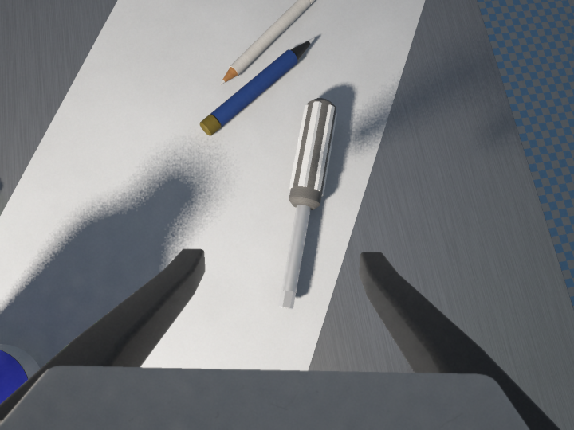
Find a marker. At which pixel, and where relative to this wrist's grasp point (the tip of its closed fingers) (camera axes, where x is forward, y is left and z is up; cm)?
[253, 89], offset (10.3, 2.0, 10.2)

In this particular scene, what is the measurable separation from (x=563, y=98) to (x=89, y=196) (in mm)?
1207

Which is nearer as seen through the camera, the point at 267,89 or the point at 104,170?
the point at 104,170

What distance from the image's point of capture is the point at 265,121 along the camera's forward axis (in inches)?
10.69

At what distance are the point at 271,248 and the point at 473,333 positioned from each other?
13.8 centimetres

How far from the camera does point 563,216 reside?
97.9 centimetres

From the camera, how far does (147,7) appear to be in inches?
11.15

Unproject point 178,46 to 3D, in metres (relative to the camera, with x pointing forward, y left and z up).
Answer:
(0.279, 0.075, 0.117)

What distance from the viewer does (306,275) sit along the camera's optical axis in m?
0.251

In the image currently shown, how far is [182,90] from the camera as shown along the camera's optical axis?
272 mm

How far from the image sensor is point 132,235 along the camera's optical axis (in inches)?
9.75

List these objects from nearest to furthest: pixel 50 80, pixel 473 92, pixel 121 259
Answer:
pixel 121 259
pixel 50 80
pixel 473 92

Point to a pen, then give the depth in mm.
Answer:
[266, 39], 276 mm

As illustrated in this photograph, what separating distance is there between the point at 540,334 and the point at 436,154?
0.438ft

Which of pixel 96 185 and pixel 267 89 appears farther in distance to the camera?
pixel 267 89

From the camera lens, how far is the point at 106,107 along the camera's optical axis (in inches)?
10.41

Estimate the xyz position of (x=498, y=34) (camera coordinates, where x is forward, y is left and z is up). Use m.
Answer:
(1.081, -0.572, 0.488)

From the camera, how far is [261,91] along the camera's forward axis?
0.269m

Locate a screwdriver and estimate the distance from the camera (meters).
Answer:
(307, 185), 0.242 meters

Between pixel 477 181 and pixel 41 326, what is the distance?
0.950 feet
